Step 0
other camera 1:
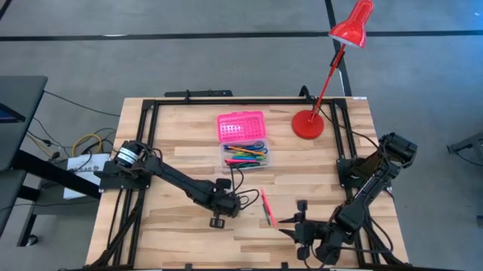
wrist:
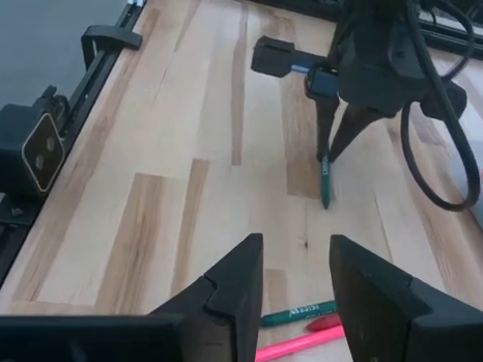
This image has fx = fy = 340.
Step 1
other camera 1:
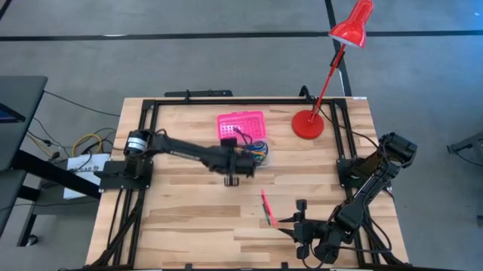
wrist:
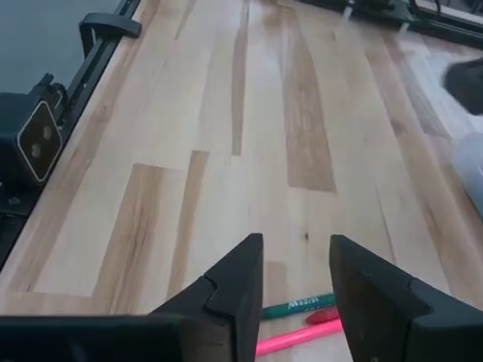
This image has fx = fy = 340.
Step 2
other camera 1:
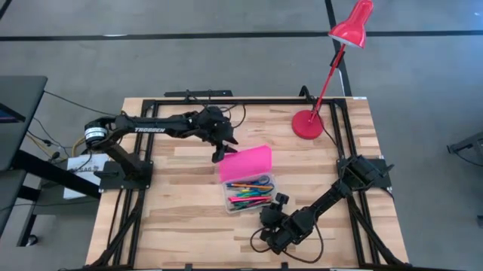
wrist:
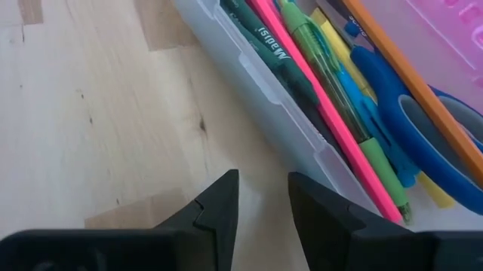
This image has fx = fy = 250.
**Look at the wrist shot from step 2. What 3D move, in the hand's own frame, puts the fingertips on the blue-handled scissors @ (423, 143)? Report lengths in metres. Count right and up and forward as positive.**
(+0.060, +0.021, -0.008)

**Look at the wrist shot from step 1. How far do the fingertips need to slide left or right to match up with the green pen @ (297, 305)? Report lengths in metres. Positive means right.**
+0.012

